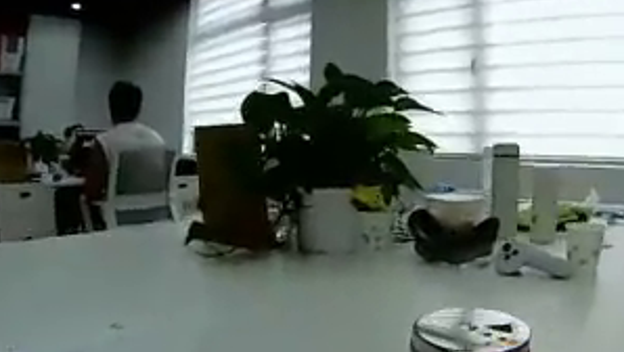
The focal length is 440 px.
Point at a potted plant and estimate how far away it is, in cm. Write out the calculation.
Pixel: (329, 141)
Opposite edges: (260, 180), (421, 134)
Apparent size = √((421 - 260)² + (180 - 134)²) = 167 px
True size ≈ 31.5 cm
Distance = focal length · true size / apparent size = 440 · 31.5 / 167 = 83.0 cm
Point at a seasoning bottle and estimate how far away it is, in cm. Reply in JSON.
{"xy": [455, 336], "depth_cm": 17.2}
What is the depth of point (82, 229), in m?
2.397
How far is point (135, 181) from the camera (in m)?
2.372
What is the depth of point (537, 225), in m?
0.918
